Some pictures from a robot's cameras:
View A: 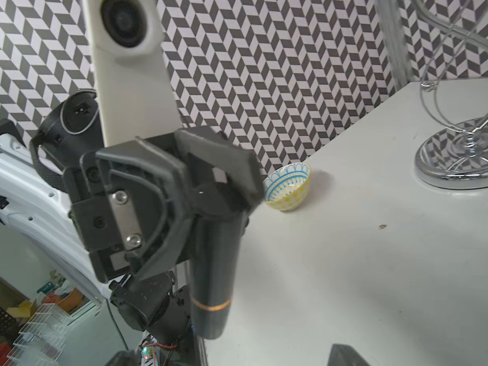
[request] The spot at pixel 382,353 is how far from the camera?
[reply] 276 millimeters
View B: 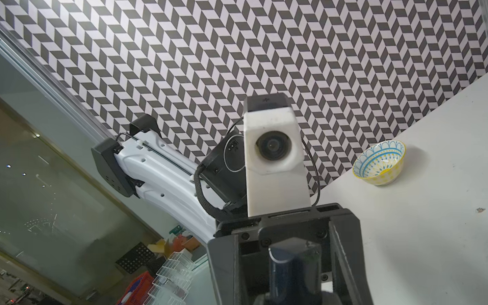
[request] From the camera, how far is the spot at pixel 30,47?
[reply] 621 millimeters
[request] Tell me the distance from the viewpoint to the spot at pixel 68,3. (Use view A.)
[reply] 500 millimeters
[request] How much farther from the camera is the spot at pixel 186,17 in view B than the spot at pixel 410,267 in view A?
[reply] 221 millimeters
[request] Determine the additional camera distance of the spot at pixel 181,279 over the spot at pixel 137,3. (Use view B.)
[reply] 170 millimeters
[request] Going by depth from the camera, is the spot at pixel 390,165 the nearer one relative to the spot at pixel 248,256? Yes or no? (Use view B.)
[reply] no
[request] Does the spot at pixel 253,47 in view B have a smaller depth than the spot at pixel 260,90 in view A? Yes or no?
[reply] yes
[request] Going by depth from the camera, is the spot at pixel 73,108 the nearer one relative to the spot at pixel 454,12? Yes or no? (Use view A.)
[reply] yes
